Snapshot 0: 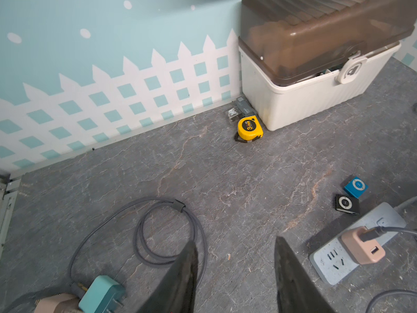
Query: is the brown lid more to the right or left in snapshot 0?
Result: right
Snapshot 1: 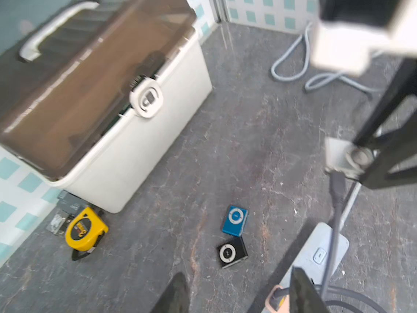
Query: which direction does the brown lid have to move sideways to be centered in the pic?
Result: right
